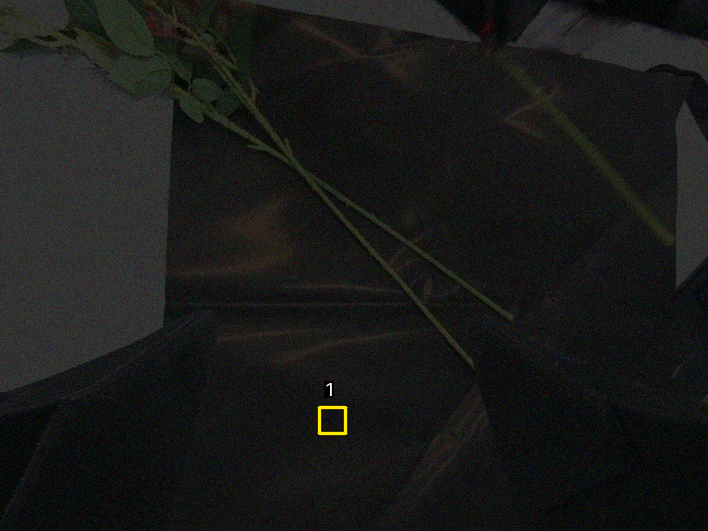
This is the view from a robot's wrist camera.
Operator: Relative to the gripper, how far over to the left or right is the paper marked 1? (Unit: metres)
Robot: 0.011 metres to the left
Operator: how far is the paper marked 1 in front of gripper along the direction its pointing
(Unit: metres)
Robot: ~0.062 metres
